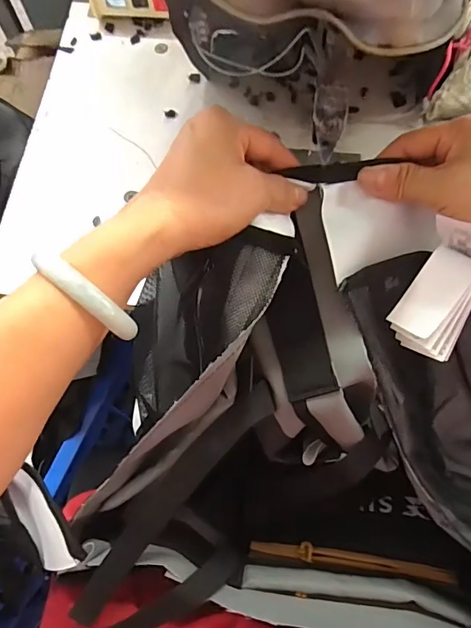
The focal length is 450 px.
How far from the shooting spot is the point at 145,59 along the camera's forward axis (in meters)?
0.539

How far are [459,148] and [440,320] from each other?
4.15 inches

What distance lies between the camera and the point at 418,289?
302mm

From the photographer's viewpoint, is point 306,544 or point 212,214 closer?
point 212,214

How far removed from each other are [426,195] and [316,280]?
8.6cm

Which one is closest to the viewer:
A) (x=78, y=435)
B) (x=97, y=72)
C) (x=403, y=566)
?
(x=403, y=566)

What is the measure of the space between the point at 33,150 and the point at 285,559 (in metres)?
0.503

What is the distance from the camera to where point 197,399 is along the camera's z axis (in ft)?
1.013

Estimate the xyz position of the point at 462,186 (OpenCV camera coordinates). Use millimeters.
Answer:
(134, -74, 271)

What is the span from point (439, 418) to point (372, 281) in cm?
14.3

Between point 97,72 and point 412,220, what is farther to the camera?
point 97,72

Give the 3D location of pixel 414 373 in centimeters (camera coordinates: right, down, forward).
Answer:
(13.3, 4.5, 32.9)

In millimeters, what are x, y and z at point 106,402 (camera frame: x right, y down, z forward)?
(-190, 132, 656)

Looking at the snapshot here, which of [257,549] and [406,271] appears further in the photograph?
[257,549]

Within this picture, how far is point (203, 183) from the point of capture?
264mm

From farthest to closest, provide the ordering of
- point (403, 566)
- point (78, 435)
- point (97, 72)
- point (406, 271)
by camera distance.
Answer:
point (78, 435), point (97, 72), point (403, 566), point (406, 271)

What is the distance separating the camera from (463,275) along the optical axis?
0.294 m

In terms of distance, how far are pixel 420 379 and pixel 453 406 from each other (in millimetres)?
50

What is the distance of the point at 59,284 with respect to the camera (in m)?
0.237

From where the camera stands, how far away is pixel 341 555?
43.6cm

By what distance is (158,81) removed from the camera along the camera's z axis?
20.81 inches

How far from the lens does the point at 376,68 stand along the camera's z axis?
0.517 meters

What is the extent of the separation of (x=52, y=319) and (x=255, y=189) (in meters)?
0.139
